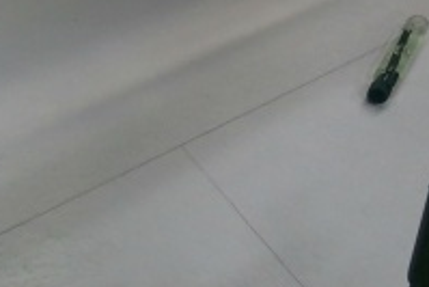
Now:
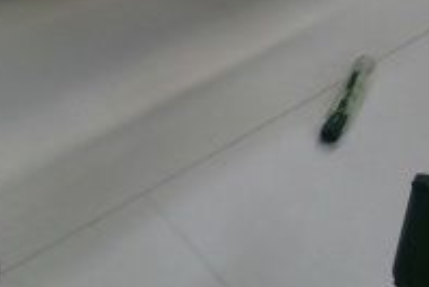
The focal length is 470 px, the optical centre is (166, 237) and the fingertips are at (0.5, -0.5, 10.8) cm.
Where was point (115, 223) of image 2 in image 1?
[149, 174]
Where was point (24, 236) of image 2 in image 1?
[53, 183]
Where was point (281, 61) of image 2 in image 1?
[327, 18]
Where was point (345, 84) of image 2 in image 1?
[395, 44]
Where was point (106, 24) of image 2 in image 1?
out of view
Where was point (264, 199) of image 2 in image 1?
[307, 157]
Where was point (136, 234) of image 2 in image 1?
[172, 186]
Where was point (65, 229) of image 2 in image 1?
[97, 178]
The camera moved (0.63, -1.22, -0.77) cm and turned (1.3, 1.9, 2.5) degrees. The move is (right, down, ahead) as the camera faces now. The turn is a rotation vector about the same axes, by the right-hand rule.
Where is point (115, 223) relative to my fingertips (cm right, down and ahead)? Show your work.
Same point in image 1: (149, 174)
Lens distortion: small
With the camera's turn undone = (149, 174) rotated by (-1.3, -1.9, -2.5) degrees = (131, 186)
Parallax in y = 186 - 223 = -37 px
Pixels from centre = 186 - 237 = -51 px
Depth = (focal length * move down - pixels from centre * move ahead) / parallax = (470 * (-1.22) - (-51) * (-0.77)) / (-37) = (-573.4 - 39.27) / (-37) = -612.67 / (-37) = 16.6 cm
Right of the camera = (x - centre x) * depth / focal length = (115 - 166) * 16.6 / 470 = -1.8 cm
Down from the camera = (y - centre y) * depth / focal length = (223 - 237) * 16.6 / 470 = -0.5 cm
Offset = (right, down, depth) - fingertips = (-1.8, -0.5, 16.6) - (0.5, -0.5, 10.8) = (-2.3, 0.0, 5.8) cm
Would closing now pinch that exact spot? no
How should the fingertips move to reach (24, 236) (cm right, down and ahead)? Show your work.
Same point in image 1: (53, 183)
Lens distortion: small
With the camera's turn undone = (53, 183) rotated by (-1.3, -1.9, -2.5) degrees = (35, 199)
Parallax in y = 199 - 236 = -37 px
Pixels from centre = 199 - 237 = -38 px
Depth = (focal length * move down - pixels from centre * move ahead) / parallax = (470 * (-1.22) - (-38) * (-0.77)) / (-37) = (-573.4 - 29.26) / (-37) = -602.66 / (-37) = 16.3 cm
Right of the camera = (x - centre x) * depth / focal length = (24 - 166) * 16.3 / 470 = -4.9 cm
Down from the camera = (y - centre y) * depth / focal length = (236 - 237) * 16.3 / 470 = 0.0 cm
Offset = (right, down, depth) - fingertips = (-4.9, 0.0, 16.3) - (0.5, -0.5, 10.8) = (-5.4, 0.5, 5.5) cm
Would closing now pinch that exact spot? no
